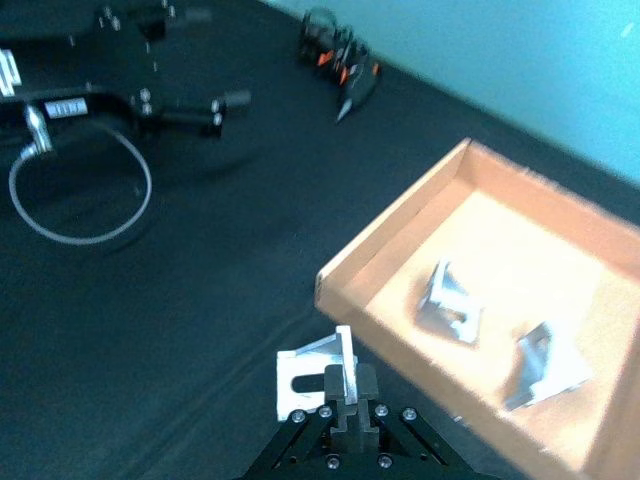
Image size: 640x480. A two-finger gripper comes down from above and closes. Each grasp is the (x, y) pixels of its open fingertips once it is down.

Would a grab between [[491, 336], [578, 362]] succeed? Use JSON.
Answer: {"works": true}

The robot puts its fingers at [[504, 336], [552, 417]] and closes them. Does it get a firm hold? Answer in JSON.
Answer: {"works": true}

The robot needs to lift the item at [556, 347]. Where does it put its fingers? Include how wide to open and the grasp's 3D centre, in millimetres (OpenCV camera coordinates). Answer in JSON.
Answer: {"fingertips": [[508, 361], [579, 395]], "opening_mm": 45, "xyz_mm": [142, 87, 248]}

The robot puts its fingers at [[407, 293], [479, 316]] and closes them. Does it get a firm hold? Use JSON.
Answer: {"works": true}

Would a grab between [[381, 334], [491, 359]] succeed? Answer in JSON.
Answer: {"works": false, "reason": "slips"}

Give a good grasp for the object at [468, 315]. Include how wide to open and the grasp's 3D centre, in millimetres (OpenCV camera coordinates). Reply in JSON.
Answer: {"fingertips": [[400, 289], [481, 327]], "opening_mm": 58, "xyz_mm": [83, 46, 272]}

